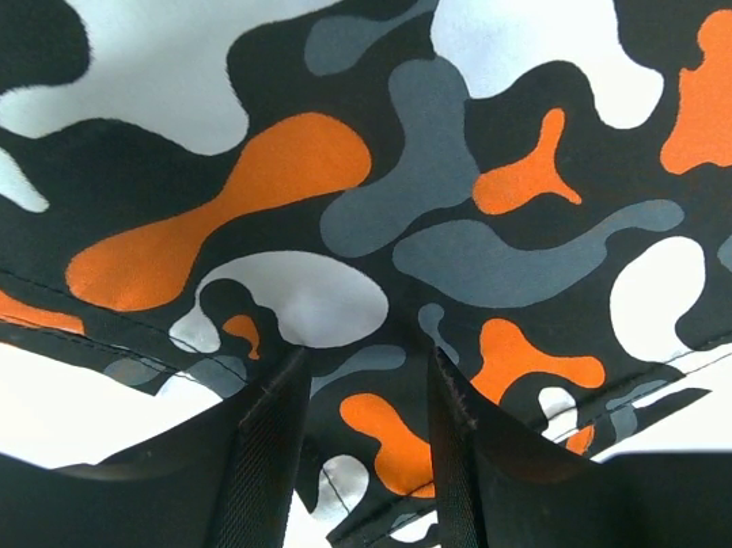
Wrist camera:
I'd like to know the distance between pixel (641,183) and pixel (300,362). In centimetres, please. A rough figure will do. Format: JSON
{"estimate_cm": 10}
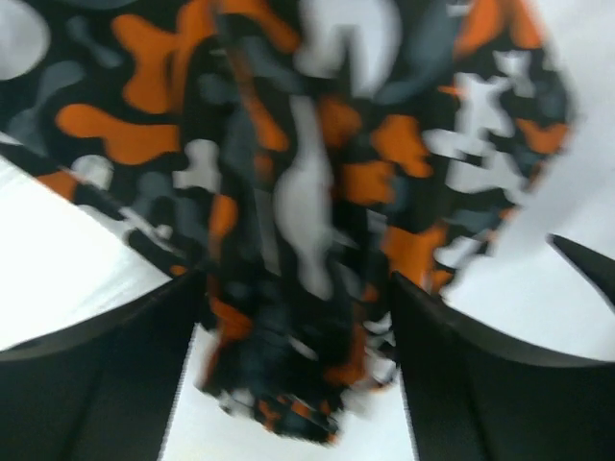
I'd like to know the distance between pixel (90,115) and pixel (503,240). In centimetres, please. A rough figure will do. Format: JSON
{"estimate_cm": 28}
